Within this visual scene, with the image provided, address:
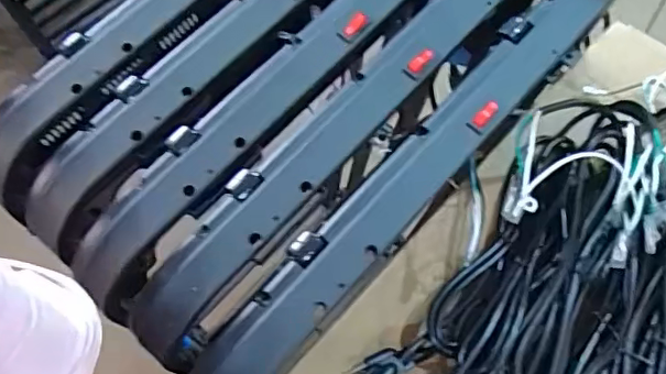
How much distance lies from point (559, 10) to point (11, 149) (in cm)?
45.1

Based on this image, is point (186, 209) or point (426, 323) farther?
point (426, 323)

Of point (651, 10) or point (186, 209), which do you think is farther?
point (651, 10)

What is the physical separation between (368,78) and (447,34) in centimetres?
7.5

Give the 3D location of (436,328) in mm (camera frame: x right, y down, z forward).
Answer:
(88, 120, 519)

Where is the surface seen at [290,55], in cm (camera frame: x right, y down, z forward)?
(-3.3, -10.3, 48.7)

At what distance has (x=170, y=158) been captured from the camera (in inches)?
17.66

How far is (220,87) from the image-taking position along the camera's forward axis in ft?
1.58

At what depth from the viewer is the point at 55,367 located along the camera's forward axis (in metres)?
0.32

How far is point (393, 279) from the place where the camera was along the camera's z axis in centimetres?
54.3

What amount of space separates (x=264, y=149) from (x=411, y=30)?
0.502ft

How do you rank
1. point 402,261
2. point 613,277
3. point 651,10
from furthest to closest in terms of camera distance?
point 651,10
point 402,261
point 613,277

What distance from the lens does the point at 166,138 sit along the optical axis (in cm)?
46.1

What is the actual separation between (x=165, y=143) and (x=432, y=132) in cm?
19.5

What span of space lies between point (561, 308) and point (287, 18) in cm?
32.2

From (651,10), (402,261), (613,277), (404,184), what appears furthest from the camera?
(651,10)

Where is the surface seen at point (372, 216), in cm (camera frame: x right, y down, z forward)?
(2.7, 2.0, 41.5)

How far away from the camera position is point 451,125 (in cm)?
44.4

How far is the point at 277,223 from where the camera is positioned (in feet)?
1.39

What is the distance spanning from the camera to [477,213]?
0.54m

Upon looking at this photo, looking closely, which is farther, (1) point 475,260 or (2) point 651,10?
(2) point 651,10

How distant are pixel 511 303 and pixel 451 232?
0.09 meters

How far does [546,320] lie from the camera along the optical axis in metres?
0.48
